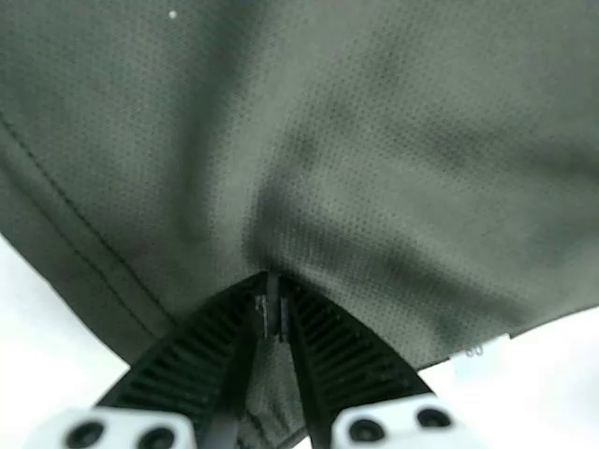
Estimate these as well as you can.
In the real scene, the point at (67, 37) and the point at (479, 311) are separated by 0.130 m, point to point.
distance from the cloth at (374, 168) to the point at (452, 183) is roughly 0.025 m
The cloth at (374, 168) lies at roughly 0.113 m from the camera.
From the lens, the point at (67, 37) is about 0.097 m away.
From the point at (75, 251) to the point at (386, 286) it is 0.089 m.
The camera is separated from the point at (479, 311) by 0.126 m.
